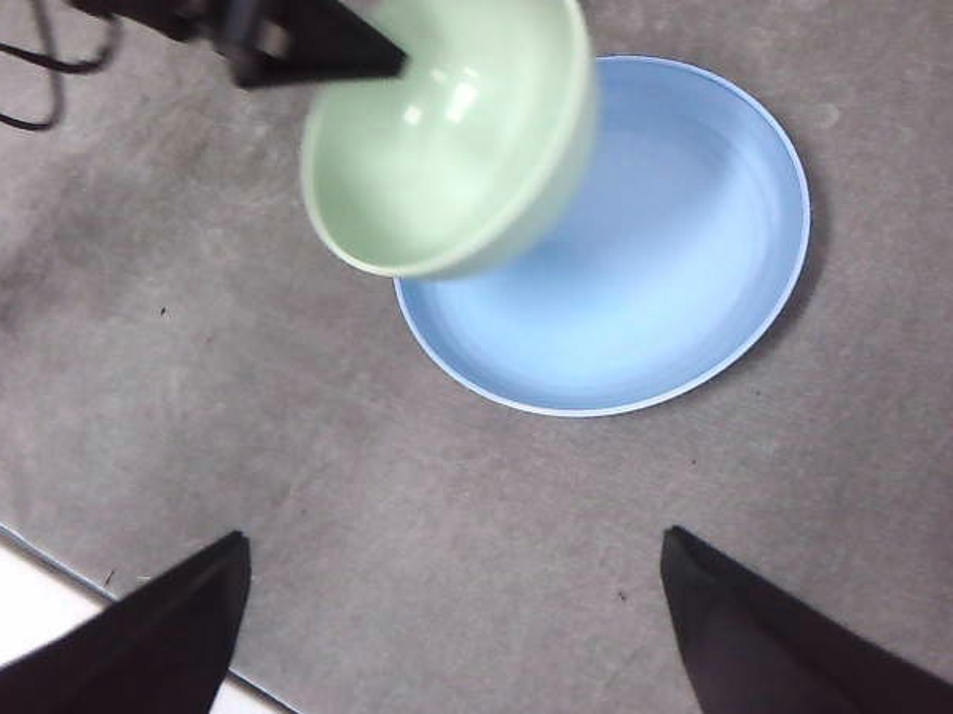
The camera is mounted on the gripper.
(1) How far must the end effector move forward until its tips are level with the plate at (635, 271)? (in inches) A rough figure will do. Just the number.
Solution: 10
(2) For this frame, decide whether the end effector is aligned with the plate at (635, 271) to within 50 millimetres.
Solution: No
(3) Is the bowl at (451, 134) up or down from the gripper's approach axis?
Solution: up
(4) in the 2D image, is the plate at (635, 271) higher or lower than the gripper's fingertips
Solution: Higher
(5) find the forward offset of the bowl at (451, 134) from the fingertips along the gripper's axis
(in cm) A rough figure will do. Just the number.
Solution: 26
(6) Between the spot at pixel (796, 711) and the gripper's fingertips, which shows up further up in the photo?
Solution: The gripper's fingertips
